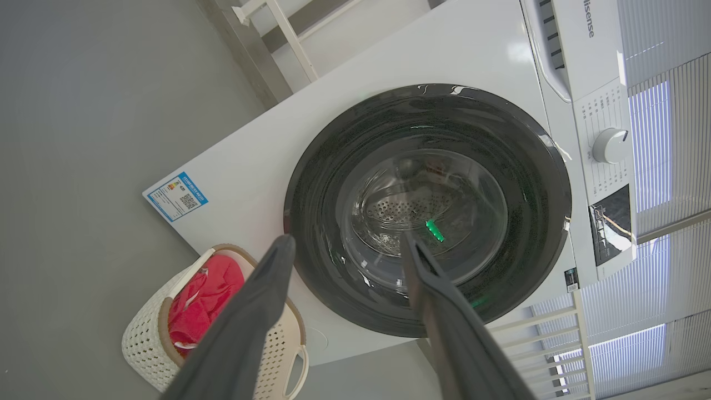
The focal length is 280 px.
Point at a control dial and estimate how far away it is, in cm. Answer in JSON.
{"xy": [609, 145], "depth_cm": 38.0}
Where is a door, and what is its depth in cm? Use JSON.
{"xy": [333, 167], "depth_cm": 41.6}
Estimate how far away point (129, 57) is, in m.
0.592
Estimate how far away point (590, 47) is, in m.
0.332
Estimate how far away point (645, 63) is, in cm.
91.7
